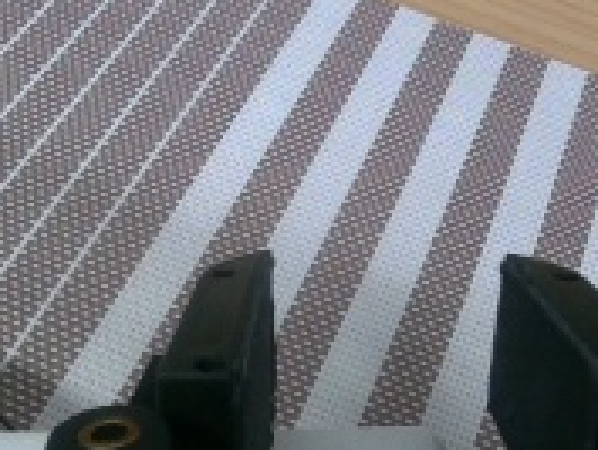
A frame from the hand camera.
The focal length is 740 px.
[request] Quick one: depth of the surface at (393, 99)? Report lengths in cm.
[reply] 19.4 centimetres
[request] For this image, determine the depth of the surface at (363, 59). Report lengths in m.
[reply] 0.202 metres
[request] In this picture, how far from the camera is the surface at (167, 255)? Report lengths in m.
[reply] 0.161 metres
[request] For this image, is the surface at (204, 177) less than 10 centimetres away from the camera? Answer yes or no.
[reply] No
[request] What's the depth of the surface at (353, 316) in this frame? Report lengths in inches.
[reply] 6.1 inches
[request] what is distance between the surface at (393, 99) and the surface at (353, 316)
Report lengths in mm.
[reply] 66 millimetres
